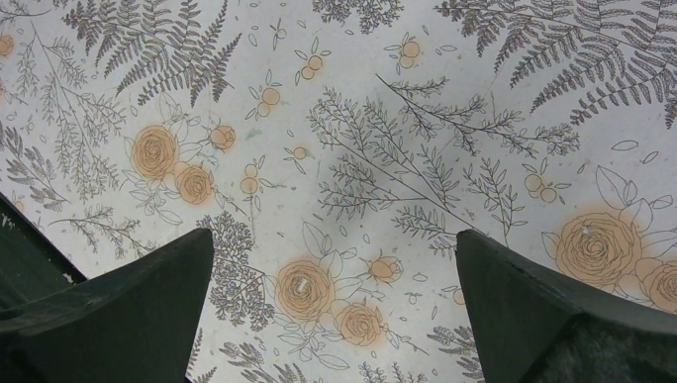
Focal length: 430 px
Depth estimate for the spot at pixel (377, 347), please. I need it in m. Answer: 0.267 meters
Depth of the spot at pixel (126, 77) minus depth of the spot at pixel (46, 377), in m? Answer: 0.251 meters
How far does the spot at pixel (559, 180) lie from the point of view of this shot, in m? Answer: 0.238 meters
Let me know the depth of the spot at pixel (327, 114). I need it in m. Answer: 0.274 meters
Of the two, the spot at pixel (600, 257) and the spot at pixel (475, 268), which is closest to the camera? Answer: the spot at pixel (475, 268)
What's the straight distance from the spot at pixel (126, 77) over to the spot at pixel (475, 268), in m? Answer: 0.293 meters
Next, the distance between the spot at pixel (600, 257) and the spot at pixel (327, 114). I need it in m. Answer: 0.177 meters
